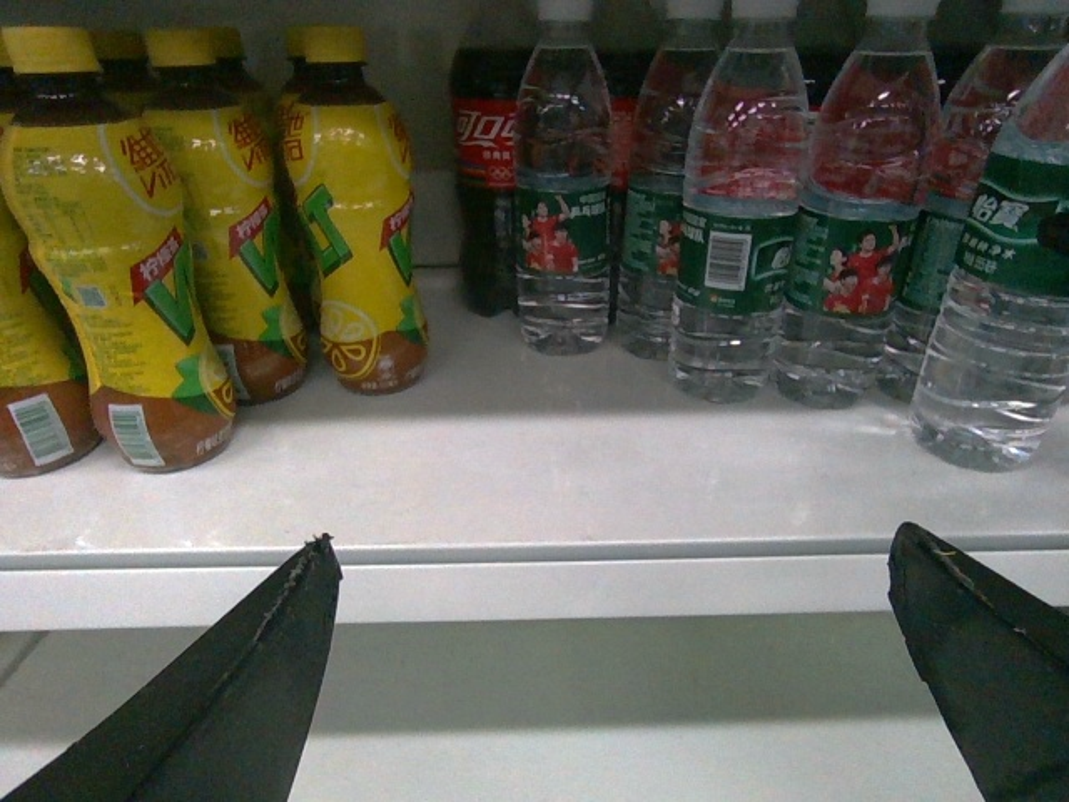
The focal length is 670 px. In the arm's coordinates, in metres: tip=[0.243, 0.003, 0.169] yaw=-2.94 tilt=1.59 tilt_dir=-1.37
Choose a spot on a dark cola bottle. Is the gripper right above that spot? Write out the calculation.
Dark cola bottle: at (488, 167)
Going straight down, the gripper lands: below the picture
Gap right in the picture ≈ -0.046 m
Gap up in the picture ≈ 0.413 m
Picture right, in the arm's axes = (cos(yaw), sin(yaw)) = (cos(-2.94), sin(-2.94)) = (-0.980, -0.200)
Picture up, in the arm's axes = (-sin(yaw), cos(yaw)) = (0.200, -0.980)
Move = gap right * picture right + gap up * picture up = -0.046 * (-0.980, -0.200) + 0.413 * (0.200, -0.980) = (0.128, -0.396) m
Target = tip + move = (0.243, 0.003) + (0.128, -0.396) = (0.371, -0.393) m
Distance to move = sqrt(0.128^2 + (-0.396)^2) = 0.416 m
Lined up (within 0.02 m)? 0.416 >= 0.02, so no
